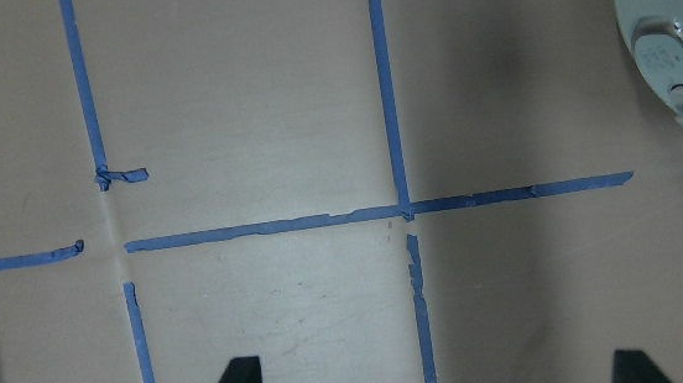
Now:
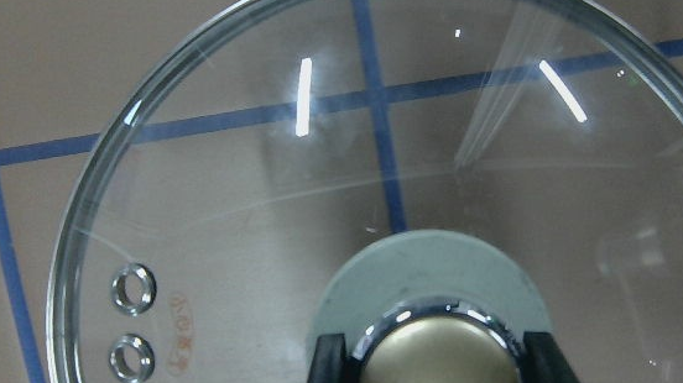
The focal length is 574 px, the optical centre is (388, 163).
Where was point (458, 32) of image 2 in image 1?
out of view
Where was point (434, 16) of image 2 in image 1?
out of view
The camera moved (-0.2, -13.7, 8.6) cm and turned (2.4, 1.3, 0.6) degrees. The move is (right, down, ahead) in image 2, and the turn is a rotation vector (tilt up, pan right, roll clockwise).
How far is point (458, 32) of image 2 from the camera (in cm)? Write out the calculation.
Same point in image 1: out of view, so can't triangulate
Depth by eye ≈ 31.4 cm
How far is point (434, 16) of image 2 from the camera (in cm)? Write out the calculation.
Same point in image 1: out of view, so can't triangulate
Depth by eye ≈ 31.1 cm
